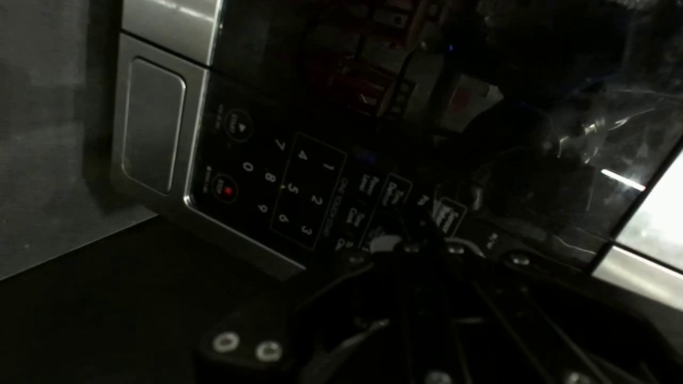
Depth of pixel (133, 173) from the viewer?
Approximately 9.5 inches
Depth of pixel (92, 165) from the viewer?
Approximately 10.4 inches
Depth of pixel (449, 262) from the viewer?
Approximately 4.7 inches
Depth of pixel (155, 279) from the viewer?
Approximately 11.5 inches
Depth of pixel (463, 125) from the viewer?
Approximately 6.5 inches
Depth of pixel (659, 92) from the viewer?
Approximately 5.5 inches
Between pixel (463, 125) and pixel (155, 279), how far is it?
Approximately 9.7 inches
